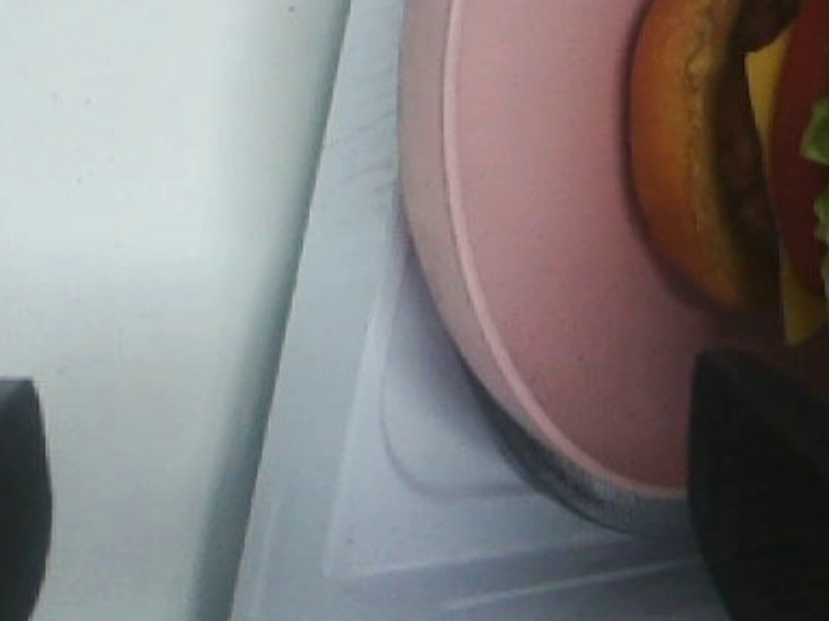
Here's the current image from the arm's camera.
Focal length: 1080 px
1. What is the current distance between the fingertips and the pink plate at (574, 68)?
17.9 centimeters
